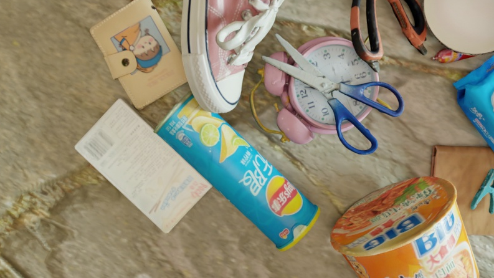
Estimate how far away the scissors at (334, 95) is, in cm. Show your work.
Edge pixels: (268, 91), (398, 91)
Actual size across the line of sight ≈ 14.5 cm
Size in the image = 398 - 268 = 130 px
Focal length ≈ 570 px
Depth = focal length * actual size / size in the image = 570 * 14.5 / 130 = 63.6 cm
